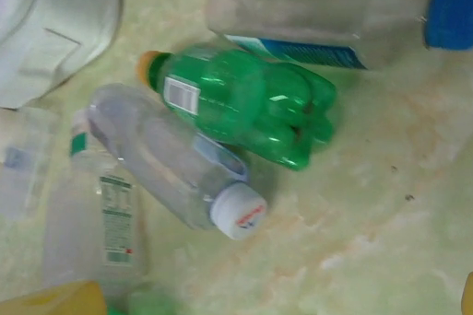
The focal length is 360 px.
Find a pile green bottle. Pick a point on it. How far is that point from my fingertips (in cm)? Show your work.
Where the fingertips would meet: at (282, 294), depth ≈ 9.3 cm
Pile green bottle: at (246, 102), depth ≈ 20.0 cm
Forward = object depth - fingertip depth = 20.0 - 9.3 = 10.7 cm
Right of the fingertips ≈ -1.8 cm
Down from the fingertips ≈ -6.5 cm
Total distance = sqrt(forward^2 + right^2 + down^2) = sqrt(10.7^2 + (-1.8)^2 + (-6.5)^2) = 12.6 cm
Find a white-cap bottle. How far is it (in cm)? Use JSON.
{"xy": [176, 164], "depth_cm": 22.6}
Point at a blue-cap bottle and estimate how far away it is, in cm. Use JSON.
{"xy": [337, 10], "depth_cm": 18.4}
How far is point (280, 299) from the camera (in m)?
0.229
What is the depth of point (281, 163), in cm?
20.8
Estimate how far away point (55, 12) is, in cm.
33.1
